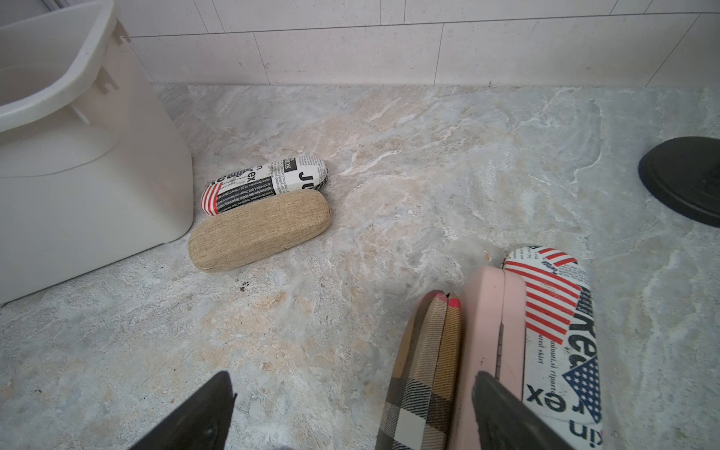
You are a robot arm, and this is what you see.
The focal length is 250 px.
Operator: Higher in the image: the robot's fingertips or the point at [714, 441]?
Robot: The robot's fingertips are higher in the image.
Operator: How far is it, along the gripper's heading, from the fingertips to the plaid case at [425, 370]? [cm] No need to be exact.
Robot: Around 5 cm forward.
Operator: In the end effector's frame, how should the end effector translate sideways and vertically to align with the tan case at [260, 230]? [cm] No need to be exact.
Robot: The sideways and vertical offset from the gripper's axis to the tan case at [260, 230] is 10 cm left and 3 cm down.
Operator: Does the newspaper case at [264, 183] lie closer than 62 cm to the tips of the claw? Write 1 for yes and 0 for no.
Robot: 1
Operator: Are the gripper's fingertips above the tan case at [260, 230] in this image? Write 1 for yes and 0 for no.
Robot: 0.
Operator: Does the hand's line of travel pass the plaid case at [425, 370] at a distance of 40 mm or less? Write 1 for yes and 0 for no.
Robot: 0
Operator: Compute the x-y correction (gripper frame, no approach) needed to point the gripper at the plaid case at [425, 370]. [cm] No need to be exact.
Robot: The gripper should go 5 cm right and 6 cm down.
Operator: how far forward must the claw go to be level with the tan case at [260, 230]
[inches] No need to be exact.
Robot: Roughly 7 in ahead of the tips.
